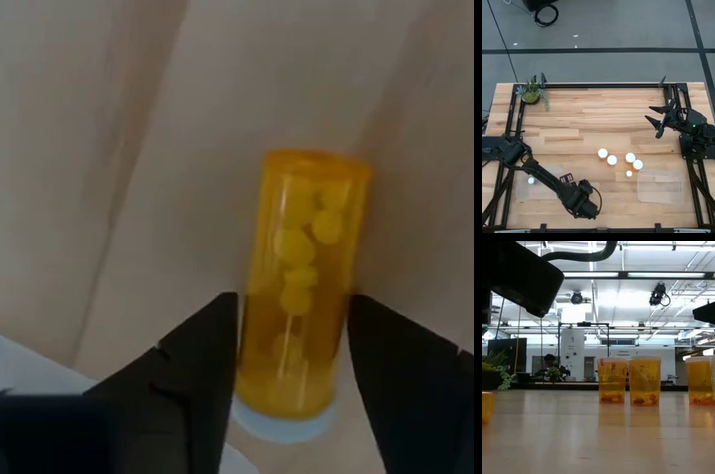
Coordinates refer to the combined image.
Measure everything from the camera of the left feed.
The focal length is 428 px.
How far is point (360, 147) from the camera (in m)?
0.093
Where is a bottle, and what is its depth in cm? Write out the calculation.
Position in the image: (299, 283)
Endpoints: (272, 439), (319, 152)
Size in pixels = √((319 - 272)² + (439 - 152)²) = 291 px
Real size ≈ 6.7 cm
Distance from the camera = focal length · real size / size in pixels = 428 · 6.7 / 291 = 9.9 cm
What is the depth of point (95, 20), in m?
0.093
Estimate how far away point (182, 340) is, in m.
0.076
